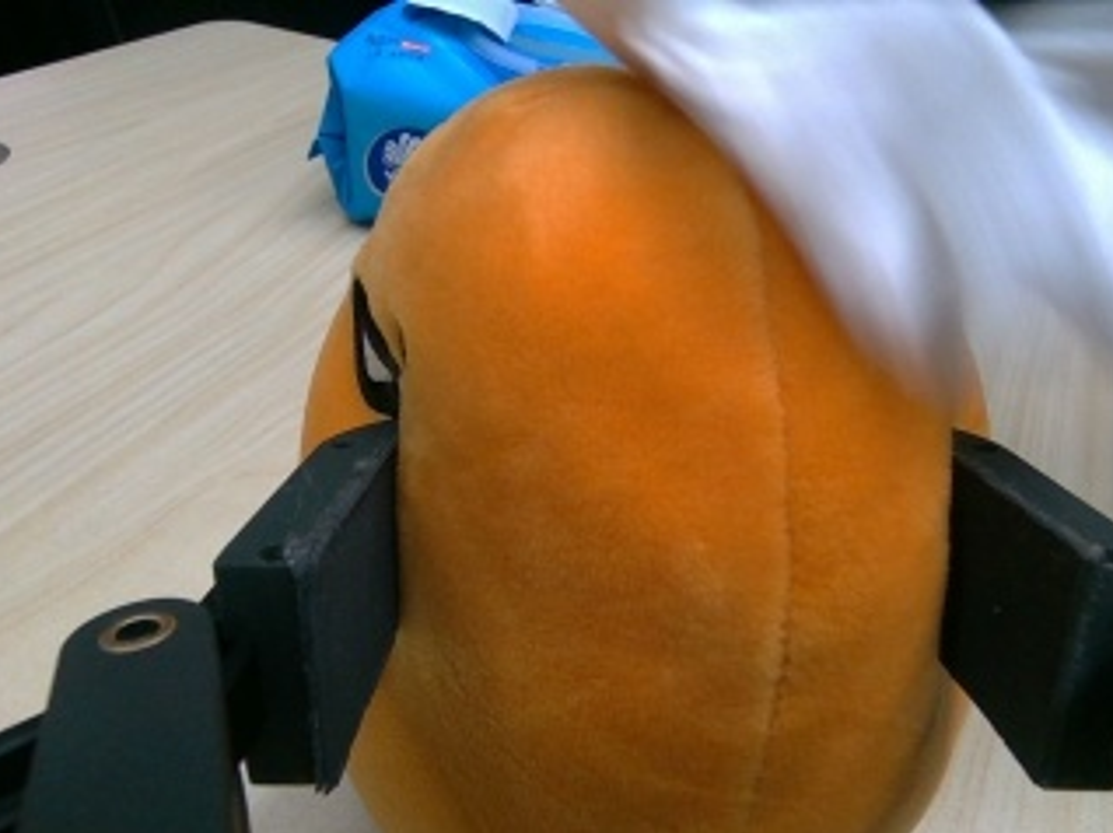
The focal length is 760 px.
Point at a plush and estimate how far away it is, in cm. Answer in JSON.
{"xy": [663, 677], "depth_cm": 7.2}
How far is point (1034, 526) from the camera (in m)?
0.073
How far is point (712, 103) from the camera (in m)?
0.071
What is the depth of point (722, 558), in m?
0.069
